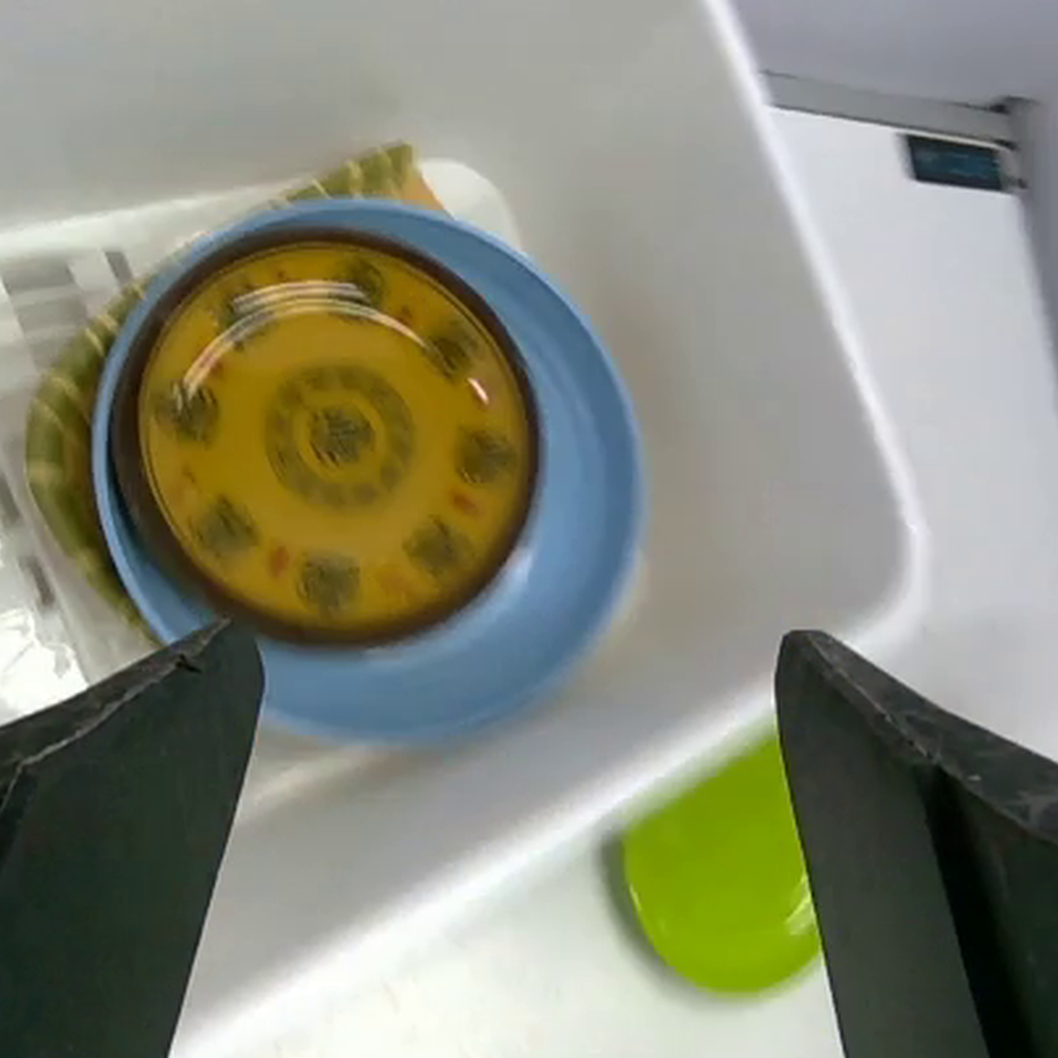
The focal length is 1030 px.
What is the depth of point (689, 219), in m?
0.409
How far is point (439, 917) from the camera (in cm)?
26.5
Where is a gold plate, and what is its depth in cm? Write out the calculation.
Location: (334, 439)
Endpoints: (135, 347), (524, 525)
Apparent size = √((524 - 135)² + (525 - 347)²) = 428 px
Real size ≈ 14.8 cm
Depth = focal length · real size / apparent size = 1030 · 14.8 / 428 = 35.6 cm
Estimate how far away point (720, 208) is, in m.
0.395
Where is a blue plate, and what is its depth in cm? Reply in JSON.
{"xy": [576, 539], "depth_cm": 40.5}
